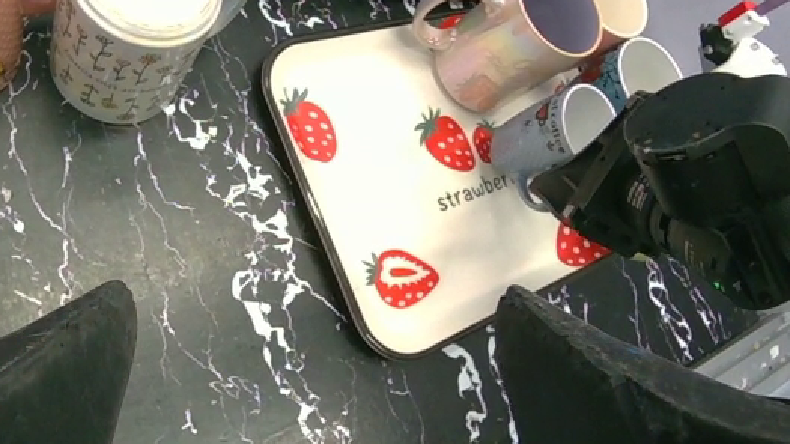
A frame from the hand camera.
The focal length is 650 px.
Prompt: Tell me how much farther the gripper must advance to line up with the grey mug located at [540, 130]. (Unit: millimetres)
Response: approximately 290 mm

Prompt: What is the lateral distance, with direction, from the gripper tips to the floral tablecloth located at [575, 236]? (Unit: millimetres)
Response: can't see any floral tablecloth

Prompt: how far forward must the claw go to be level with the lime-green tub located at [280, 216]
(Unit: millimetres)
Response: not in frame

